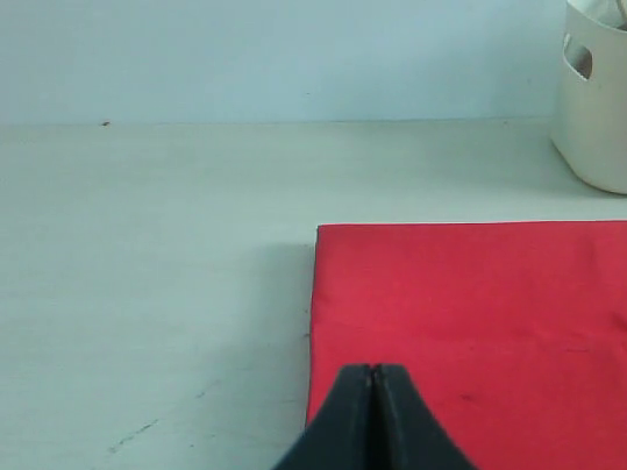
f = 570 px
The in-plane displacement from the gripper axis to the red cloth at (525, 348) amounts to 9.5 cm right and 11.0 cm down.
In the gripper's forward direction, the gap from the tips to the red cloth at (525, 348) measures 21.4 cm.
